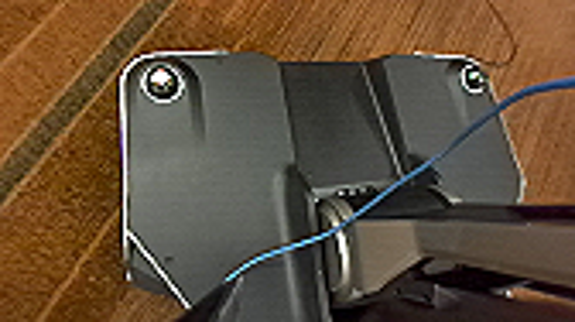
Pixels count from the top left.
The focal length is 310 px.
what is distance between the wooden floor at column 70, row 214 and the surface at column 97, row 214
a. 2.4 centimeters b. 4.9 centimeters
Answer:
b
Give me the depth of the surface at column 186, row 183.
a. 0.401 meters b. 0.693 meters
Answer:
a
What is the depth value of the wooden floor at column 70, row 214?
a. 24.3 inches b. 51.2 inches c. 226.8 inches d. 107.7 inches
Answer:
a
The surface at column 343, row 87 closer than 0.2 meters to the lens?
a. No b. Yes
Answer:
a
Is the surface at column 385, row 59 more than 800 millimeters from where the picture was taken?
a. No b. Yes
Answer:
a
